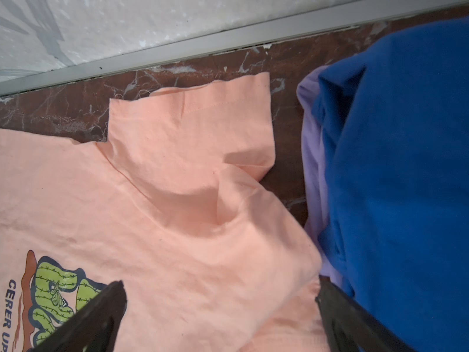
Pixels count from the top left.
Where's the royal blue t-shirt near (x=411, y=106) relative to you, gripper frame, all three ways in centimetres?
Answer:
right by 10.3 cm, up by 7.1 cm, forward by 4.7 cm
